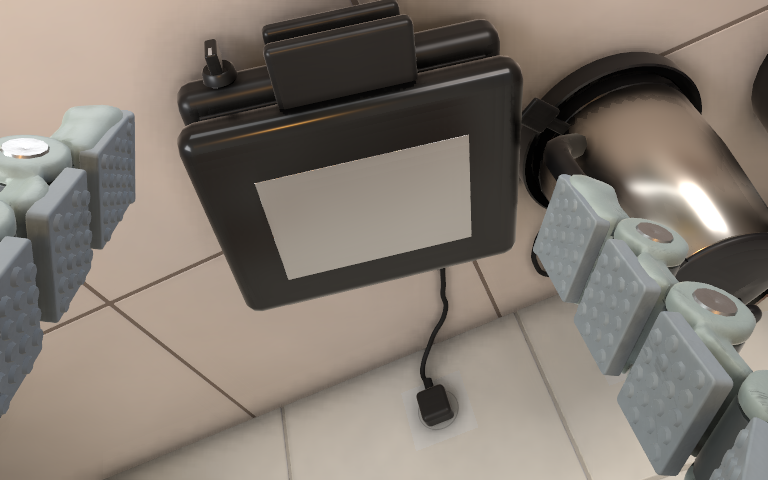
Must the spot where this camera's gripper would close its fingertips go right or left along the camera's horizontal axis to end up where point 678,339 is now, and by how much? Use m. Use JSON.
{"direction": "right", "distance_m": 0.056}

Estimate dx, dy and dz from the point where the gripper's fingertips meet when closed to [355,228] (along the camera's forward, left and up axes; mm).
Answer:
(370, 15, 0)

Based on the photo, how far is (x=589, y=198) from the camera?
147 millimetres

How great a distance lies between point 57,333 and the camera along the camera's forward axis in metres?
0.673

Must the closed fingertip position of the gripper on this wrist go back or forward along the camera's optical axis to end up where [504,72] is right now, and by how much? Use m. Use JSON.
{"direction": "forward", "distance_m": 0.302}

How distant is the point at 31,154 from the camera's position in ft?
0.376

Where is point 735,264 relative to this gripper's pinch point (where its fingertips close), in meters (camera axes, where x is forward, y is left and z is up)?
(0.311, -0.257, -0.026)

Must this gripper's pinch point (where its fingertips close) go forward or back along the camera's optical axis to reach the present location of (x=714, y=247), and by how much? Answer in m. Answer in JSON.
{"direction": "forward", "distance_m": 0.301}

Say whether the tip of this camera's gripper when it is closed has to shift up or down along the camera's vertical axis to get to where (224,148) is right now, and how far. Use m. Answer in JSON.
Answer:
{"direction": "up", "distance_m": 0.053}

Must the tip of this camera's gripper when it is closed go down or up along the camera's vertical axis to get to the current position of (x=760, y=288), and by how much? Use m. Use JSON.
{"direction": "down", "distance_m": 0.046}

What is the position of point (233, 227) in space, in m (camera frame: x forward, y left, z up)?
(0.493, 0.114, 0.009)

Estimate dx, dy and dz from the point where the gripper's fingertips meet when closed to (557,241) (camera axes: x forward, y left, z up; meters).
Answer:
(0.006, -0.049, -0.009)

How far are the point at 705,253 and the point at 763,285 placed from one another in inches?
2.99

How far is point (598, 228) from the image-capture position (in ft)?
0.457

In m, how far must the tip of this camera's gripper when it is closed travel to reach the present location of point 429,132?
0.328

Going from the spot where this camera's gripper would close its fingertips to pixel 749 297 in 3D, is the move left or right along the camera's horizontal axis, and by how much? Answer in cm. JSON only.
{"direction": "right", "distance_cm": 28.7}

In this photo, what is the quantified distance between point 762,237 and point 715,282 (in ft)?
0.144

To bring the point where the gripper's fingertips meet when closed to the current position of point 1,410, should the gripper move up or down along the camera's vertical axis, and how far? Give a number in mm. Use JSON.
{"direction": "down", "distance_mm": 33}

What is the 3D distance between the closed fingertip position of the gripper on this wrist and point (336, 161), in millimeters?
324

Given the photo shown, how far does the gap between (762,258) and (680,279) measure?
2.36 inches
